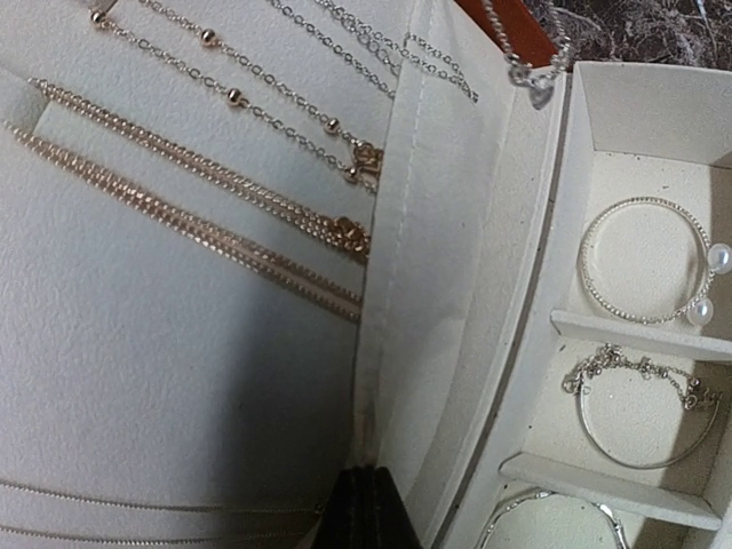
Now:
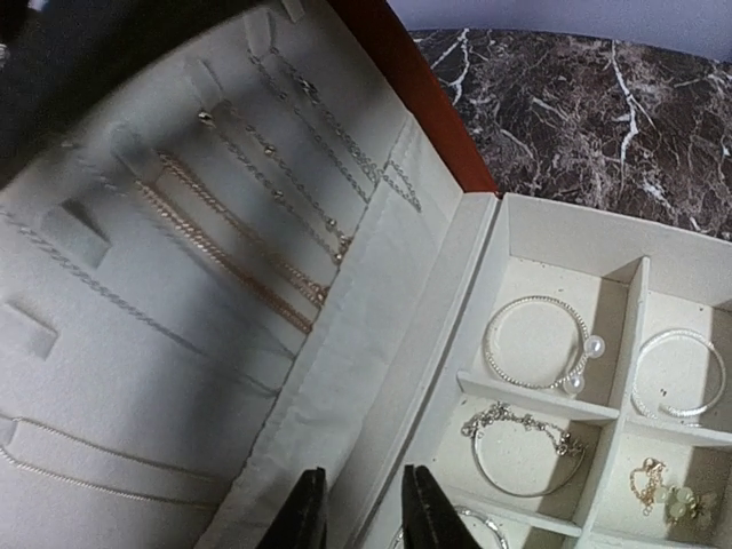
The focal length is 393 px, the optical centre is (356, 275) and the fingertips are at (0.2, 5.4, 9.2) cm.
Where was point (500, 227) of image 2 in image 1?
[577, 111]
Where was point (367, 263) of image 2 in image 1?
[414, 183]
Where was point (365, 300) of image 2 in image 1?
[421, 234]
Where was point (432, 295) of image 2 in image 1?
[504, 209]
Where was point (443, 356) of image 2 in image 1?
[528, 294]
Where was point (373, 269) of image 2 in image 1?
[423, 189]
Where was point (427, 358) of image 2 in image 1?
[507, 301]
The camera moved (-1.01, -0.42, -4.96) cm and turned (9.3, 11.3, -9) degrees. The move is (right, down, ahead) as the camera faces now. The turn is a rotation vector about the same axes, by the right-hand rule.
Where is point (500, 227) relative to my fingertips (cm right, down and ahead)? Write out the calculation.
Same point in image 1: (577, 111)
Lens distortion: too large to triangulate
Estimated depth ≈ 19.3 cm
Right of the camera ≈ 7.5 cm
Down from the camera ≈ -2.5 cm
Offset = (right, down, depth) - fingertips = (7.5, -2.5, 19.3) - (0.2, 5.4, 9.2) = (7.3, -7.9, 10.1) cm
Between the fingers? no
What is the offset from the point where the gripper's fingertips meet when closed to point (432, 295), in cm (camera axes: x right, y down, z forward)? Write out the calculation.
Same point in image 1: (504, 209)
Lens distortion: small
With the camera's turn undone = (504, 209) rotated by (-9.3, -11.3, 9) degrees = (423, 292)
Parallax in x = 423 - 432 = -9 px, too small to triangulate
Estimated depth ≈ 17.6 cm
Right of the camera = (x - centre x) × depth / focal length = (432 - 356) × 17.6 / 393 = 3.4 cm
Down from the camera = (y - centre y) × depth / focal length = (295 - 275) × 17.6 / 393 = 0.9 cm
Offset = (right, down, depth) - fingertips = (3.4, 0.9, 17.6) - (0.2, 5.4, 9.2) = (3.2, -4.5, 8.4) cm
Between the fingers? no
